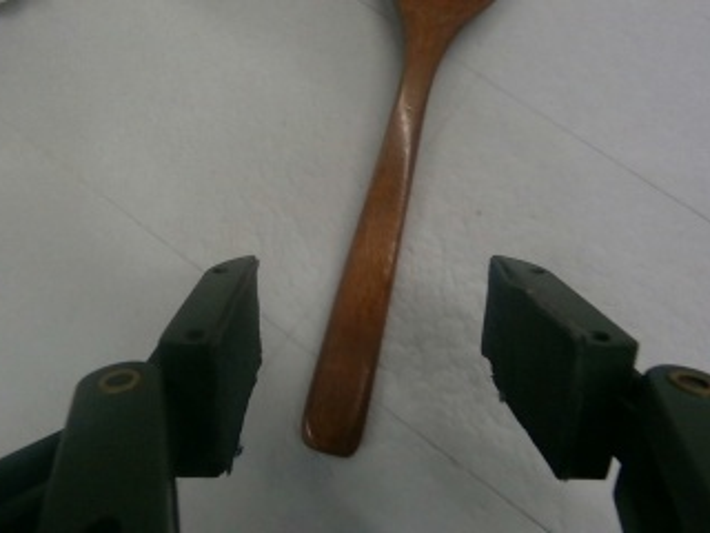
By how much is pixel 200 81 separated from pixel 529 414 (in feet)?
0.40

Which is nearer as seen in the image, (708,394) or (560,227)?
(708,394)

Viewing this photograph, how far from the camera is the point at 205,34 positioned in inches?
5.57

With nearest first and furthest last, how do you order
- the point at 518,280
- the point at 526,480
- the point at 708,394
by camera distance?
1. the point at 708,394
2. the point at 518,280
3. the point at 526,480

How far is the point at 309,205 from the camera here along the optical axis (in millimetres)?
135

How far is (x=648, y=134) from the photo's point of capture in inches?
5.47

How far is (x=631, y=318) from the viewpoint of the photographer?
0.13 m

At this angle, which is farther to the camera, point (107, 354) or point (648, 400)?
point (107, 354)

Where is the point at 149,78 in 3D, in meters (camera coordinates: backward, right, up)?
(-0.140, -0.061, 0.056)

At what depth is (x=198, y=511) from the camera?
0.12 metres

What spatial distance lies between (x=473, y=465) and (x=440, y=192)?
0.07m

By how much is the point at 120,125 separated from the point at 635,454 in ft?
0.47

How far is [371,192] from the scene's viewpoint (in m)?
0.13

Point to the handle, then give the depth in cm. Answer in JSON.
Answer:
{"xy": [371, 267], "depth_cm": 12.9}

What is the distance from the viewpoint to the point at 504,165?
0.450ft

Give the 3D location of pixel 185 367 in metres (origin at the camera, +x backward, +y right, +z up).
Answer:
(-0.067, -0.024, -0.014)

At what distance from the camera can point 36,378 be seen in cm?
12.9

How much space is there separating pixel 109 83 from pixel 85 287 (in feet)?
0.20
